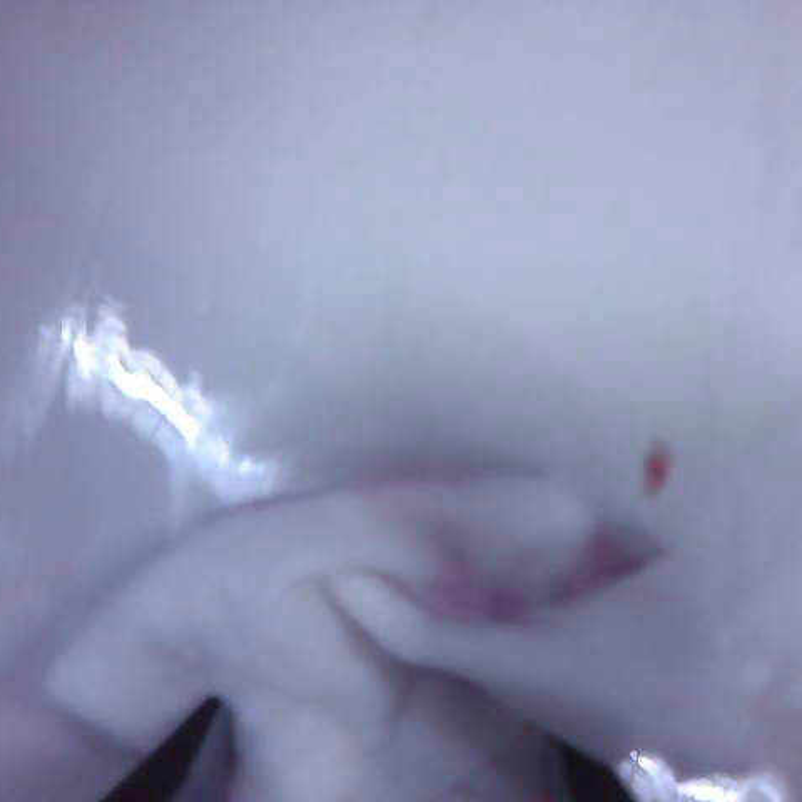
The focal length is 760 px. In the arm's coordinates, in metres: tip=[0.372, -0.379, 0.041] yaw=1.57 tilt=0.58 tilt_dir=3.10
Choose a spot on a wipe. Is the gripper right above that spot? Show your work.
Wipe: pixel (411, 619)
Where the gripper would land: (382, 706)
Gap right in the picture ~ 0.003 m
Gap up in the picture ~ 0.011 m
Picture right, in the arm's axes = (cos(yaw), sin(yaw)) = (cos(1.57), sin(1.57)) = (0.001, 1.000)
Picture up, in the arm's axes = (-sin(yaw), cos(yaw)) = (-1.000, 0.001)
Move = gap right * picture right + gap up * picture up = 0.003 * (0.001, 1.000) + 0.011 * (-1.000, 0.001) = (-0.011, 0.003) m
New position = tip + move = (0.372, -0.379) + (-0.011, 0.003) = (0.361, -0.376) m
Distance to move = sqrt((-0.011)**2 + 0.003**2) = 0.011 m
Lined up (within 0.02 m)? 0.011 < 0.02, so yes
